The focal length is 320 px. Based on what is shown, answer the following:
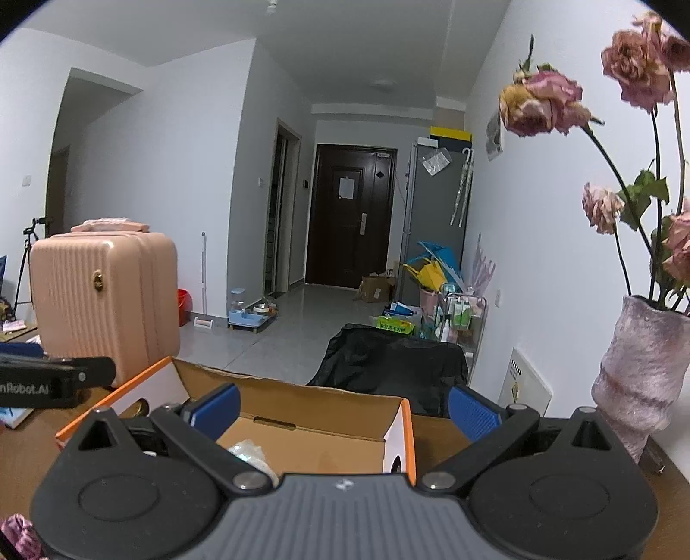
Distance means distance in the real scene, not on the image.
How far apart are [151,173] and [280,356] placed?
7.139 feet

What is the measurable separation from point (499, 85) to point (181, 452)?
2.357m

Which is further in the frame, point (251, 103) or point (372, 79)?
point (372, 79)

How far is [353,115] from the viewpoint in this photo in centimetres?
391.9

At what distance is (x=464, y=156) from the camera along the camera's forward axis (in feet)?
8.060

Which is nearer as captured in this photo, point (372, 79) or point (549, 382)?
point (549, 382)

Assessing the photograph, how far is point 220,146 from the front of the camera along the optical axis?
2.323 meters

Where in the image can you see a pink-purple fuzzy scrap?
[17,536]

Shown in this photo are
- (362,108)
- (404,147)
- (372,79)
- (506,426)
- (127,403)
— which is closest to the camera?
(506,426)

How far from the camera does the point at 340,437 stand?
39.0cm

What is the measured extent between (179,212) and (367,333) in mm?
2318

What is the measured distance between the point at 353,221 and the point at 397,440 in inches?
174.99

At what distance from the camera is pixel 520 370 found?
3.656ft

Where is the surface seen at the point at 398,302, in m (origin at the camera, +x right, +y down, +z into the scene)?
(0.479, -0.077, 2.949)

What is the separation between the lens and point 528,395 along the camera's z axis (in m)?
0.999

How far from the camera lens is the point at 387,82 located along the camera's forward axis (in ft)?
9.768

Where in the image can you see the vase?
(643, 375)

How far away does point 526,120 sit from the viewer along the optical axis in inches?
6.51

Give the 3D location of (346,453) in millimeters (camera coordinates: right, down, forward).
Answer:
(0, 172, 360)
